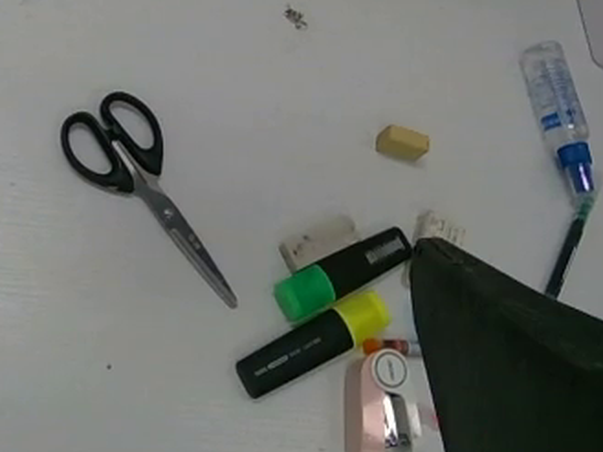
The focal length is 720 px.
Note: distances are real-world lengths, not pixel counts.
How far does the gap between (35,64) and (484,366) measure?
16.01 inches

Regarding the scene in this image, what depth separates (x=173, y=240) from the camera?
444 mm

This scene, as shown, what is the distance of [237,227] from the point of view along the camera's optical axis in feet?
1.526

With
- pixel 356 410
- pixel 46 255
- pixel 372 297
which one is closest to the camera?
pixel 46 255

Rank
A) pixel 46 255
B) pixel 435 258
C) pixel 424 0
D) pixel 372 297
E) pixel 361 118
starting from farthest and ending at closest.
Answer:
1. pixel 424 0
2. pixel 361 118
3. pixel 372 297
4. pixel 46 255
5. pixel 435 258

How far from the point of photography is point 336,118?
0.524 m

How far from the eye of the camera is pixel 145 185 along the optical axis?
1.459 feet

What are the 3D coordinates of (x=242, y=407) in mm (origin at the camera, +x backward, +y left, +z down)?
(-430, 35, 106)

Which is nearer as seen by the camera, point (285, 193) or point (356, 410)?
point (356, 410)

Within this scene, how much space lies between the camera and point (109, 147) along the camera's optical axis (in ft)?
1.445

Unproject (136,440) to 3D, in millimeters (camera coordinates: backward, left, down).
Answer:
(-400, 92, 119)

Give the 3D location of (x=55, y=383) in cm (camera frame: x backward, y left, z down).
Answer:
(-39.1, 13.6, 8.7)

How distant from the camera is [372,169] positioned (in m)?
0.523

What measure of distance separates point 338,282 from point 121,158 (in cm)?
15.8

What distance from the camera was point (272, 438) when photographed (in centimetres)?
43.2

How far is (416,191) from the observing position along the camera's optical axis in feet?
1.743

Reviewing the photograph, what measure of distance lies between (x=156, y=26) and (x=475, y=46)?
0.271 metres

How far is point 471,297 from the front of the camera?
0.118 meters

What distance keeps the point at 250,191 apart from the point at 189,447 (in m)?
0.165

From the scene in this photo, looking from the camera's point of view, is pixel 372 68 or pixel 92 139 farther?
pixel 372 68

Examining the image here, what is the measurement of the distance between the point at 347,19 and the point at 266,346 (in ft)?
0.885

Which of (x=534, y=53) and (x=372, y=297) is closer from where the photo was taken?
(x=372, y=297)

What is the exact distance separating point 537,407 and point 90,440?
1.120ft
